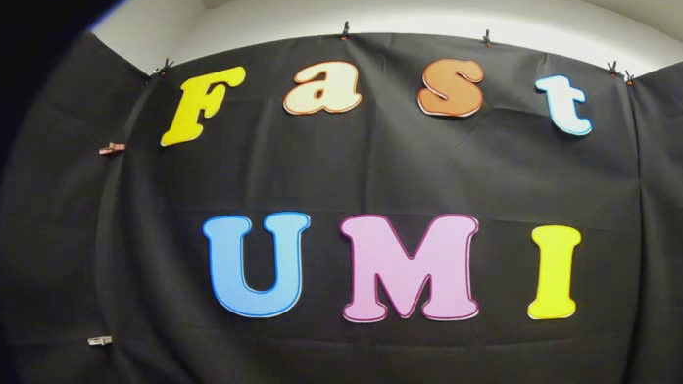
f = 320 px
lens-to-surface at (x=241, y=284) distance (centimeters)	86
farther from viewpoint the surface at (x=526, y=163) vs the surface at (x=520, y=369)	surface at (x=526, y=163)
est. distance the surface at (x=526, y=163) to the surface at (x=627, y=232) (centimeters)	42
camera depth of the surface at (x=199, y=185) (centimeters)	97
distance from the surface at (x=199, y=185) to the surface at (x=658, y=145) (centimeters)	149
